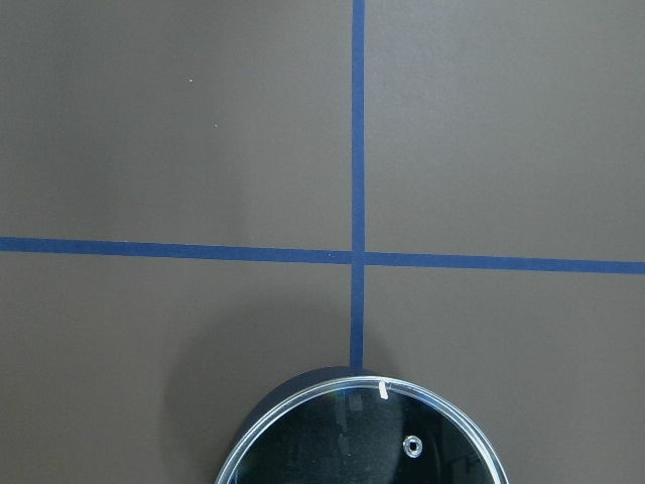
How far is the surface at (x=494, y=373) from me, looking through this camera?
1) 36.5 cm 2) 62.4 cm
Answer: 1)
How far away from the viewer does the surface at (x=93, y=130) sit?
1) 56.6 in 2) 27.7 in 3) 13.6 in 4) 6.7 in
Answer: 3)
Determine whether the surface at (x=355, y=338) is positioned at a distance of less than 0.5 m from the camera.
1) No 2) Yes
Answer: 2)
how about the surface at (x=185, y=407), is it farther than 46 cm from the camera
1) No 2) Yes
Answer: 1)
